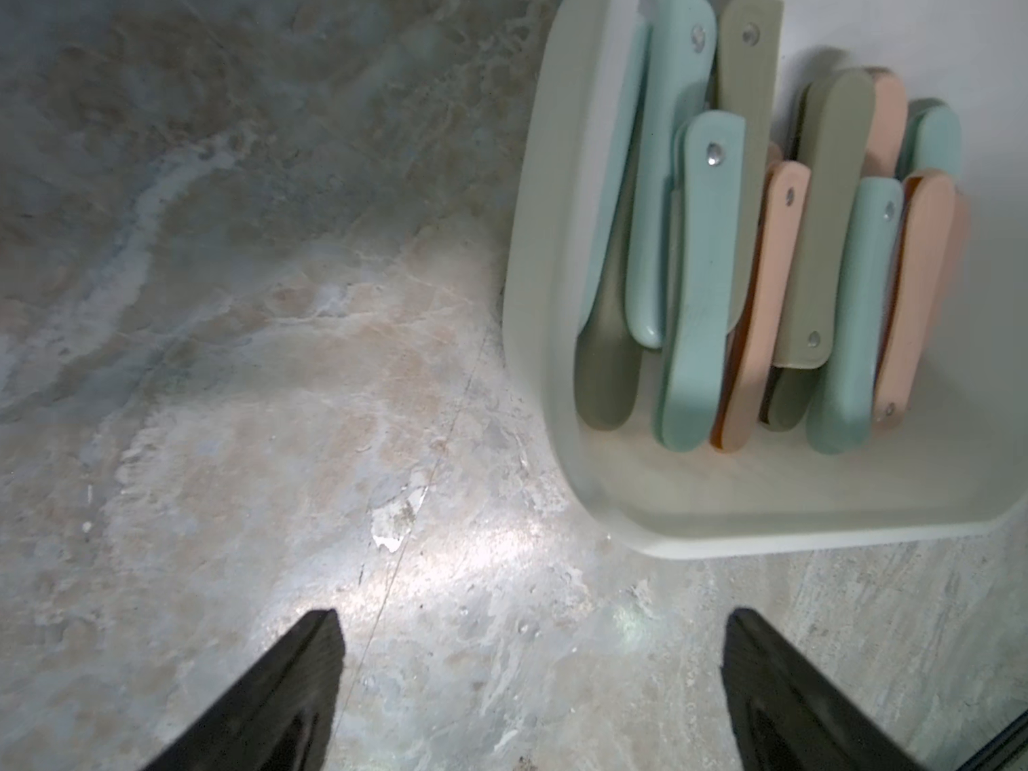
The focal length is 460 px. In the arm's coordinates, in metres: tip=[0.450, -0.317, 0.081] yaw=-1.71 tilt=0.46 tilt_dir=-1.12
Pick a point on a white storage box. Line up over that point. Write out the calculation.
White storage box: pixel (1012, 36)
Going straight down, the gripper lands at: (450, 484)
Gap right in the picture ≈ 0.191 m
Gap up in the picture ≈ 0.141 m
Picture right, in the arm's axes = (cos(yaw), sin(yaw)) = (cos(-1.71), sin(-1.71)) = (-0.139, -0.990)
Picture up, in the arm's axes = (-sin(yaw), cos(yaw)) = (0.990, -0.139)
Move = gap right × picture right + gap up × picture up = 0.191 × (-0.139, -0.990) + 0.141 × (0.990, -0.139) = (0.113, -0.209) m
Target = tip + move = (0.450, -0.317) + (0.113, -0.209) = (0.563, -0.526) m
Length of the move = √(0.113² + (-0.209)²) = 0.238 m
Lined up before moving (within 0.02 m)? 0.238 ≥ 0.02, so no
